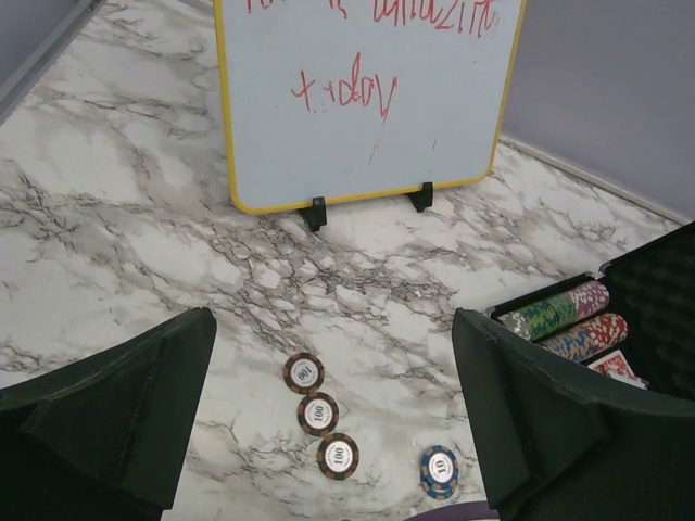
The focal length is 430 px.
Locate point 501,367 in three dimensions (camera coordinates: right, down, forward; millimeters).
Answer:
(36, 25, 103)

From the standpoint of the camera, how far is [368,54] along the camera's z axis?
42.1 centimetres

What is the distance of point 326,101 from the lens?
0.42 meters

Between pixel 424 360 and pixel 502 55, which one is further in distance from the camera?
pixel 502 55

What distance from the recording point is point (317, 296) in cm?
45.1

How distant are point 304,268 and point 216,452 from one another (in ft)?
0.64

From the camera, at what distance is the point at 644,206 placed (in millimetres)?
737

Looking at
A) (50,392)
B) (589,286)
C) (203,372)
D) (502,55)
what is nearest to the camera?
(50,392)

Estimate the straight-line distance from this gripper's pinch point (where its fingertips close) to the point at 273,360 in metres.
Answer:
0.28

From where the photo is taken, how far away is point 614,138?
0.66 meters

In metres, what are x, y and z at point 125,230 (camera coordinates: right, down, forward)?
(-0.219, -0.034, 0.410)

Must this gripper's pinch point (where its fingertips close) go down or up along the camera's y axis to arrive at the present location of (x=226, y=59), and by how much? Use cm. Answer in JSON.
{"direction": "up", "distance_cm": 19.7}

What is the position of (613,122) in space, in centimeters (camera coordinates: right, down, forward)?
(39.6, -21.8, 63.7)

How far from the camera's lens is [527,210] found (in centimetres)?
62.5

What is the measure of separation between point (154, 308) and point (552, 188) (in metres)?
0.59

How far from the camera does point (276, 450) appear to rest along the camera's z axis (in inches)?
14.74

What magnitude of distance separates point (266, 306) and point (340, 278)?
0.09 metres

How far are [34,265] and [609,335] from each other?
61.2 centimetres

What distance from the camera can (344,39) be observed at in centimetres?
40.4

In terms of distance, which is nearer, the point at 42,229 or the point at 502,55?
the point at 42,229

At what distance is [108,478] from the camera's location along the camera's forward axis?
0.276 feet

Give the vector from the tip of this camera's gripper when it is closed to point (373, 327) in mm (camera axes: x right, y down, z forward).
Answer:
(30, 47, 309)

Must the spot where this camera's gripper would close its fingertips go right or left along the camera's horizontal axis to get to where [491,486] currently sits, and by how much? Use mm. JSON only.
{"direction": "right", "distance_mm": 43}

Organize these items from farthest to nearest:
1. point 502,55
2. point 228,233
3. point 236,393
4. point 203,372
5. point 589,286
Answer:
point 589,286
point 502,55
point 228,233
point 236,393
point 203,372

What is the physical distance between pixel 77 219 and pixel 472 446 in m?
0.45

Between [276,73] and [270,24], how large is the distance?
0.130 feet

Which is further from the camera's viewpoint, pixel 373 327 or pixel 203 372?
pixel 373 327
